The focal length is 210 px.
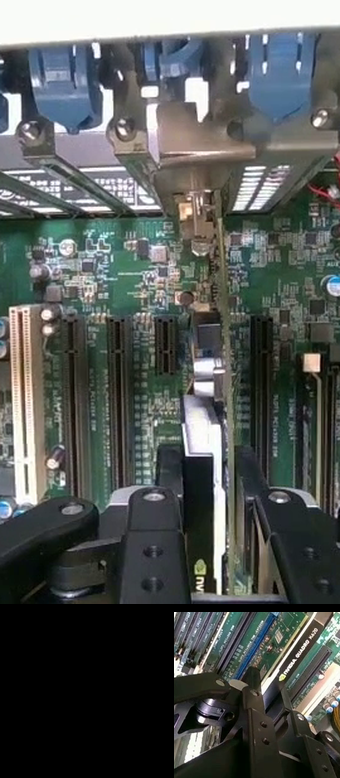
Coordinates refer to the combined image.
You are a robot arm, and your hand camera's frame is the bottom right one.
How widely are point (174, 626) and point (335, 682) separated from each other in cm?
15.7

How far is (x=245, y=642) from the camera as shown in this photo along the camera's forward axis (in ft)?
0.640

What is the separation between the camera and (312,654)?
208 mm

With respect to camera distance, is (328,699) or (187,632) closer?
(187,632)

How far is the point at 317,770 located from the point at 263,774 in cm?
2.5

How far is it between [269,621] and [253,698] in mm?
99

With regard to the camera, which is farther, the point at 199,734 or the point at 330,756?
the point at 199,734

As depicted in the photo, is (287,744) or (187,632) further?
(187,632)

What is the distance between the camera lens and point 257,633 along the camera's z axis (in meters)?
0.191

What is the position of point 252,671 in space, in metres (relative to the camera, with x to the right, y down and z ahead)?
(-0.003, -0.016, 0.140)

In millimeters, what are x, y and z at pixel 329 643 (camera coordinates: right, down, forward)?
(69, -50, 204)

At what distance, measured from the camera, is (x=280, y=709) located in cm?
13.3

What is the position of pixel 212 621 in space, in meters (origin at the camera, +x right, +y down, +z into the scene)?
(-0.038, -0.063, 0.182)

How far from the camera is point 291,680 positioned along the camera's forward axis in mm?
222

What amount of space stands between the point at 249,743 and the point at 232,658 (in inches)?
5.35

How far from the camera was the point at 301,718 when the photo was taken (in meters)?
0.125

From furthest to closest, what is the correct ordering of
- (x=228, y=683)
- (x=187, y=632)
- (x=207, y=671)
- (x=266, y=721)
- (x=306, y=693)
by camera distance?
(x=306, y=693) > (x=207, y=671) > (x=187, y=632) > (x=228, y=683) > (x=266, y=721)

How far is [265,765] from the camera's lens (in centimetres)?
7.0

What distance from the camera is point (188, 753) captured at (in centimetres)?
18.6

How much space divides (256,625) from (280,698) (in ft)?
0.275

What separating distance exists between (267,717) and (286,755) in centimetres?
1.9

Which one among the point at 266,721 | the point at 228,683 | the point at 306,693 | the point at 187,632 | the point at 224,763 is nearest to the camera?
the point at 224,763

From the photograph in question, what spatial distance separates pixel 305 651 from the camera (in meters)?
0.132
